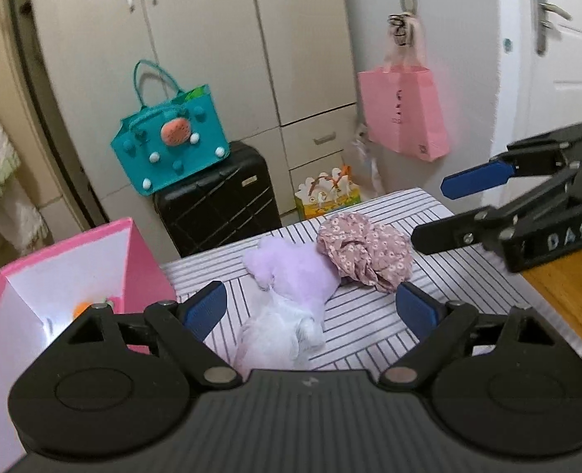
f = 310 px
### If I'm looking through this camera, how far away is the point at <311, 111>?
109.5cm.

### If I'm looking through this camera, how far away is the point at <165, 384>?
5.4cm.

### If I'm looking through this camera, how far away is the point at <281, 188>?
123.2cm.

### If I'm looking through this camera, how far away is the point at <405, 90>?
76.7cm.

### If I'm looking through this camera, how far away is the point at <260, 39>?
86.2cm.

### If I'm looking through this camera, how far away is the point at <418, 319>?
11.7cm.

